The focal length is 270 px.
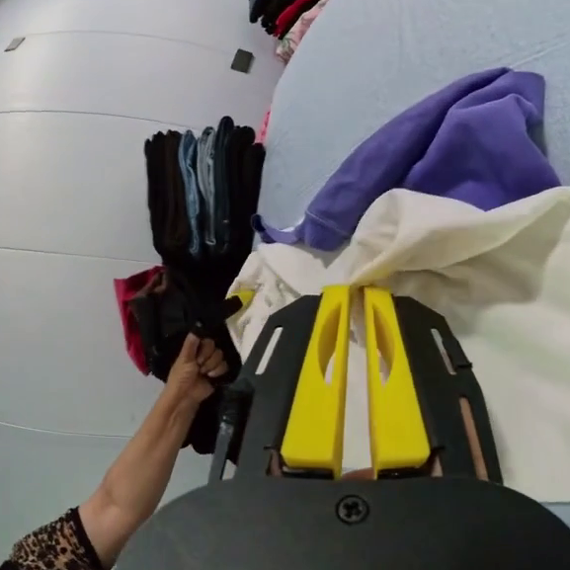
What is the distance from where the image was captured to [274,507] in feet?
0.147

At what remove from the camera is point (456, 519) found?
33 mm

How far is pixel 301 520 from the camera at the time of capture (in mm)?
42

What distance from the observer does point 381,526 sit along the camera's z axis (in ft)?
0.121

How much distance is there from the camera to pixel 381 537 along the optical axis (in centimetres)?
3.5

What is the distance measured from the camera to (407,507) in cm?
3.8

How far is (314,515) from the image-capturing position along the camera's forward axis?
42 mm
